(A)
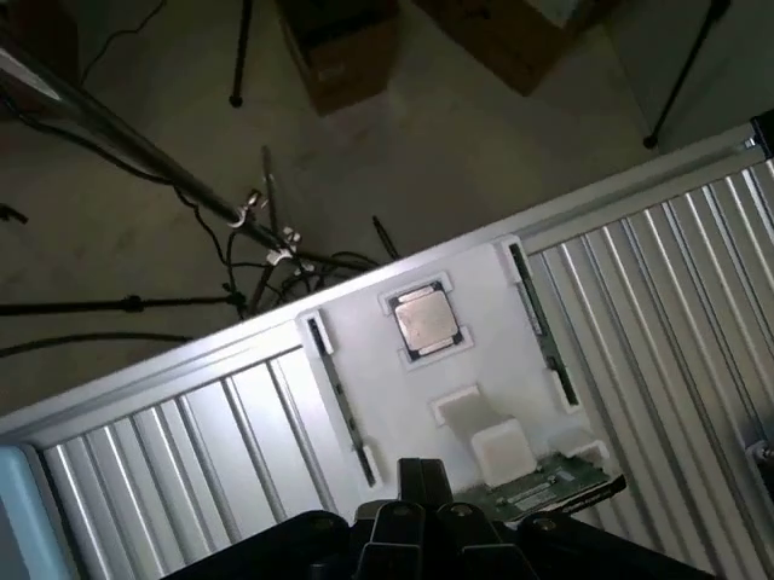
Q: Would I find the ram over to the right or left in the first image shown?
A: right
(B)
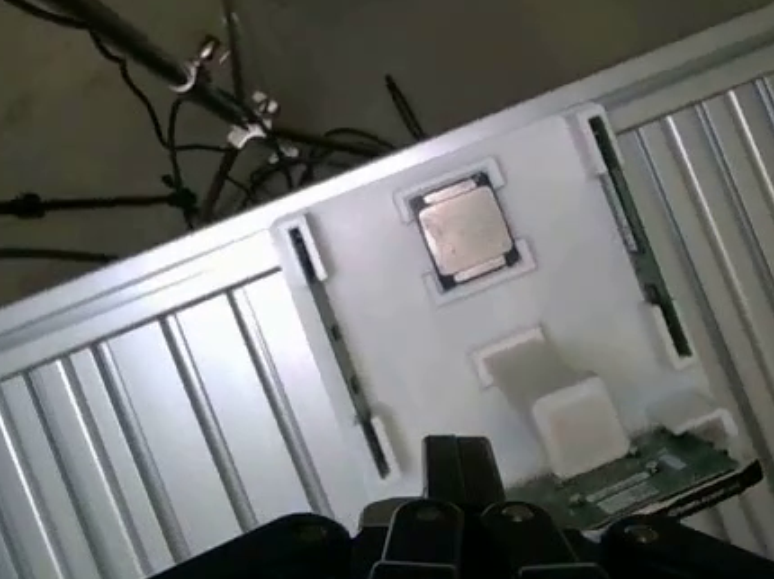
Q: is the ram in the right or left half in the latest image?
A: right
